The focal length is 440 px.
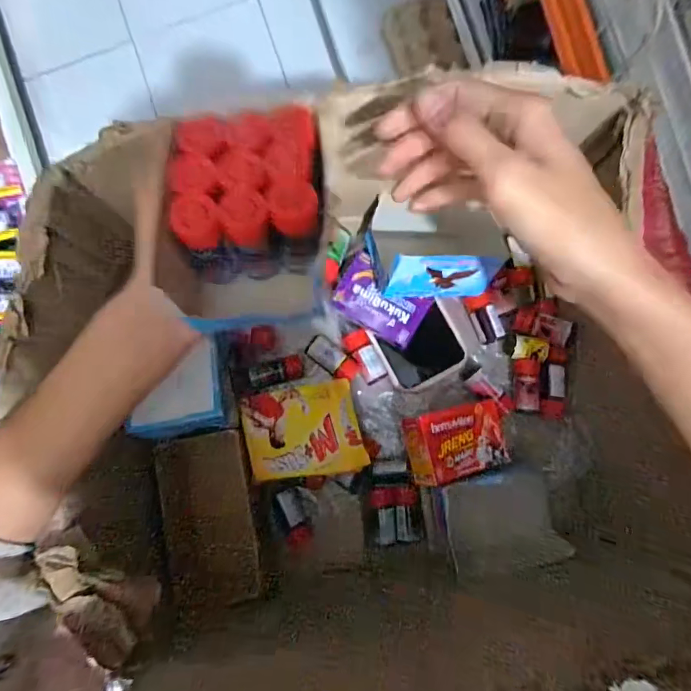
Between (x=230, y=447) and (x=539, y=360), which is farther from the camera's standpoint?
(x=539, y=360)

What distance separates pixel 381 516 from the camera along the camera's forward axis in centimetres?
41.7

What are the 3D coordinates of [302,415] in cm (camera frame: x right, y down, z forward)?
(-3.5, 5.8, 36.7)

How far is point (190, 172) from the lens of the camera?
8.94 inches

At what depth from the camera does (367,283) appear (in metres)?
0.424

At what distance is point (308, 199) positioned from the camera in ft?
0.761

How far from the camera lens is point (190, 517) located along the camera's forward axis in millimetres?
342

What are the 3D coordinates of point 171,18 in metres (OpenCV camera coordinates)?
(-0.393, -0.737, 1.020)

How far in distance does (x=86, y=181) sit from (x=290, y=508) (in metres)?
0.307

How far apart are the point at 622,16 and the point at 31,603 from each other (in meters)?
0.556

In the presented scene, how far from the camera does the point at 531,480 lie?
0.420 meters

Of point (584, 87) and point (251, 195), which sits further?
point (584, 87)

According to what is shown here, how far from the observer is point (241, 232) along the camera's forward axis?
0.734 ft

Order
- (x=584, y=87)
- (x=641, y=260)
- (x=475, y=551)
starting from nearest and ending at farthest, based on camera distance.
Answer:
(x=641, y=260) < (x=584, y=87) < (x=475, y=551)

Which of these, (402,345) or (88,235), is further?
(402,345)

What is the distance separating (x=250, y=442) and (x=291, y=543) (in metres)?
0.101

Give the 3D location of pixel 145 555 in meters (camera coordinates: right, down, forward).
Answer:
(-0.143, 0.151, 0.314)

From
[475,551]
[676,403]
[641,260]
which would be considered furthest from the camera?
[475,551]

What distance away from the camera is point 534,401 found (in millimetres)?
435

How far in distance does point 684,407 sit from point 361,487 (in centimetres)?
27.3

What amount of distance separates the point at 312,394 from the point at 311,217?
0.545 feet

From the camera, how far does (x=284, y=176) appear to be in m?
0.225

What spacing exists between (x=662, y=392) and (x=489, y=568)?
9.70 inches
